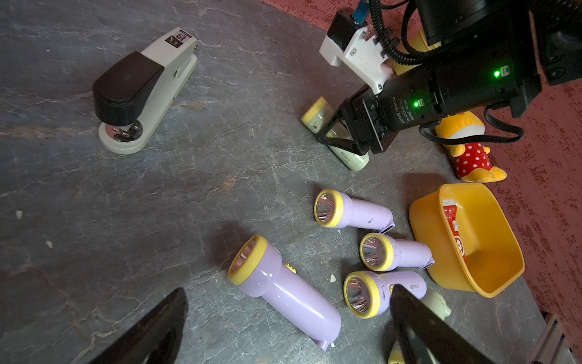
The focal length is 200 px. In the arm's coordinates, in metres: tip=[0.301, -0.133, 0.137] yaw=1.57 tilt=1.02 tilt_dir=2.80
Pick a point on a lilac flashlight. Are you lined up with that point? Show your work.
Lilac flashlight: pixel (265, 277)
Going straight down, the gripper lands at: (226, 293)
Offset right in the image ≈ 0.022 m
Offset up in the image ≈ 0.011 m
Image right, in the arm's axes = (cos(yaw), sin(yaw)) = (cos(1.57), sin(1.57)) = (0.001, 1.000)
Image up, in the arm's axes = (-sin(yaw), cos(yaw)) = (-1.000, 0.001)
Move = offset right × image right + offset up × image up = 0.022 × (0.001, 1.000) + 0.011 × (-1.000, 0.001) = (-0.011, 0.022) m
New position = tip + move = (0.301, -0.133) + (-0.011, 0.022) = (0.290, -0.111) m
Length of the move = √((-0.011)² + 0.022²) = 0.025 m
Lined up (within 0.02 m)? 0.025 ≥ 0.02, so no
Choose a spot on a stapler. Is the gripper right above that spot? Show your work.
Stapler: pixel (136, 90)
Going straight down, the gripper lands at: (226, 293)
Offset right in the image ≈ -0.103 m
Offset up in the image ≈ 0.136 m
Image right, in the arm's axes = (cos(yaw), sin(yaw)) = (cos(1.57), sin(1.57)) = (0.001, 1.000)
Image up, in the arm's axes = (-sin(yaw), cos(yaw)) = (-1.000, 0.001)
Move = offset right × image right + offset up × image up = -0.103 × (0.001, 1.000) + 0.136 × (-1.000, 0.001) = (-0.136, -0.103) m
New position = tip + move = (0.301, -0.133) + (-0.136, -0.103) = (0.165, -0.236) m
Length of the move = √((-0.136)² + (-0.103)²) = 0.171 m
Lined up (within 0.02 m)? 0.171 ≥ 0.02, so no
